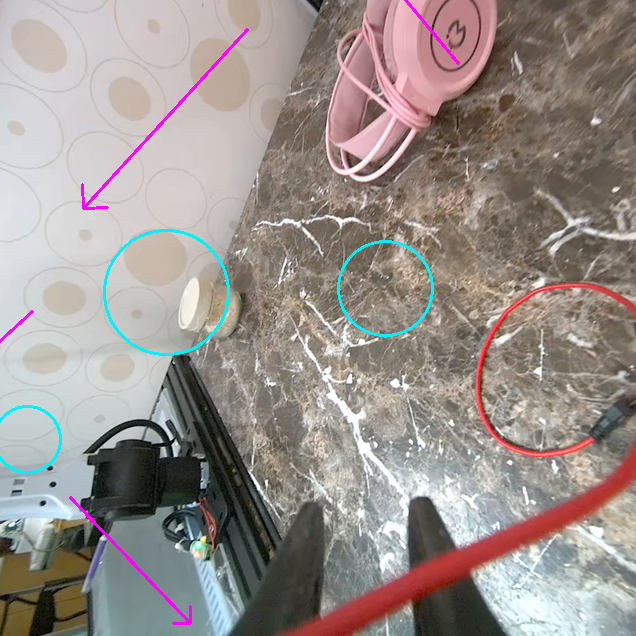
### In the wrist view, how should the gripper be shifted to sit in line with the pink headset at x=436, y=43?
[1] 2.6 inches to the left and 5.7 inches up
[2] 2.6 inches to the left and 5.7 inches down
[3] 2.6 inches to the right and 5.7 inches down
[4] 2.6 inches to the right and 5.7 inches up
4

